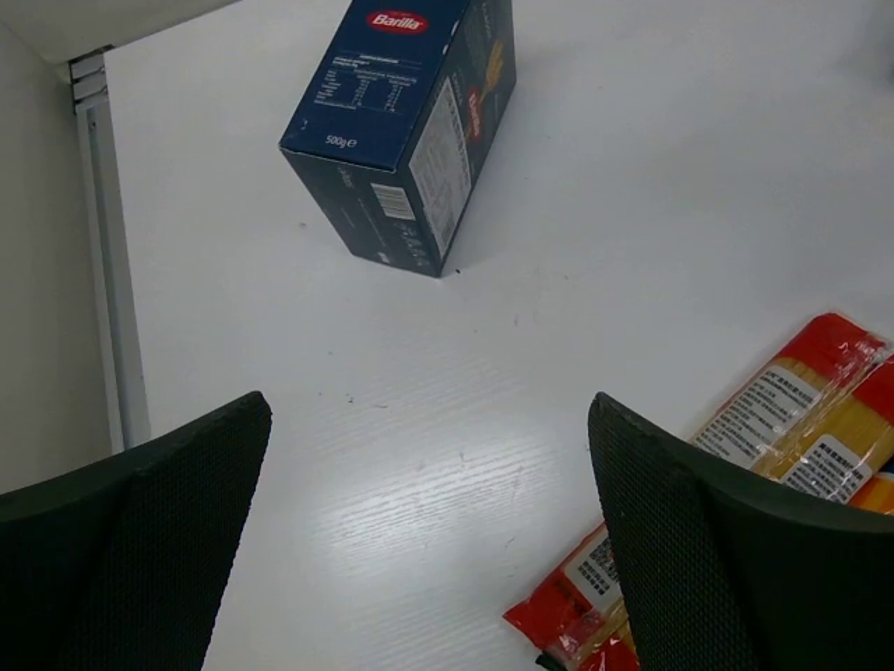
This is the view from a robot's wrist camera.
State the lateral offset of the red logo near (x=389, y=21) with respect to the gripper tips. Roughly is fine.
3cm left, approximately.
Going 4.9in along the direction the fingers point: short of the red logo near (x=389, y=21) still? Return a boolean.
true
